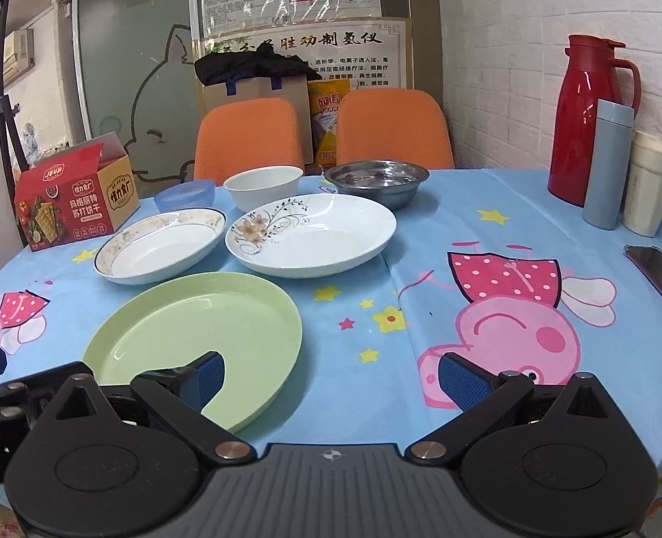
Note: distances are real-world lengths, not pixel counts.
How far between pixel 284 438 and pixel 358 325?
0.362 feet

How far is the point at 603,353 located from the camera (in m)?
0.194

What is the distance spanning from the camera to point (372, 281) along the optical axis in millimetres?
307

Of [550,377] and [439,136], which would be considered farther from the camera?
[439,136]

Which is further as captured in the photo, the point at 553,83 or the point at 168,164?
the point at 168,164

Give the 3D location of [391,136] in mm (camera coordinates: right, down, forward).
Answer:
(191, -418, 988)

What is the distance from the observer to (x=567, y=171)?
0.441 metres

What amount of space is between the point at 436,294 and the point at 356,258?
3.01 inches

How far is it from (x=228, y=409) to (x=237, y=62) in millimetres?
1324

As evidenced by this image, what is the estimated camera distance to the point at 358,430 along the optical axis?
179 mm

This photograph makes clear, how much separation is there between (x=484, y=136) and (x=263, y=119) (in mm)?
733

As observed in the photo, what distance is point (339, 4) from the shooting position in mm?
1108

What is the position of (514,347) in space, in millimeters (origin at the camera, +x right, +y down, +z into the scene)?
(137, 59, 218)

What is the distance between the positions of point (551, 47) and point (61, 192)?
1.047 m

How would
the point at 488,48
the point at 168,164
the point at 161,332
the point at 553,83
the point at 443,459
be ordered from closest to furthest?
the point at 443,459
the point at 161,332
the point at 553,83
the point at 488,48
the point at 168,164

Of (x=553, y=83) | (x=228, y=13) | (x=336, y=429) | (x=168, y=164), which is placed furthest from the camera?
(x=168, y=164)

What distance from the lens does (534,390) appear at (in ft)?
0.256

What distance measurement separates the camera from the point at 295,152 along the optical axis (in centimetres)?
95.5

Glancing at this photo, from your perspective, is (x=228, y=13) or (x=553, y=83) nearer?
(x=553, y=83)

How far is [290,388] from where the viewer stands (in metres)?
0.210

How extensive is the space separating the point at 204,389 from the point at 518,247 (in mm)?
354

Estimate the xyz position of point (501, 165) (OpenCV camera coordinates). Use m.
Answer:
(0.529, -0.322, 0.907)

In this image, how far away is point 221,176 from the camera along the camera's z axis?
1.009 m
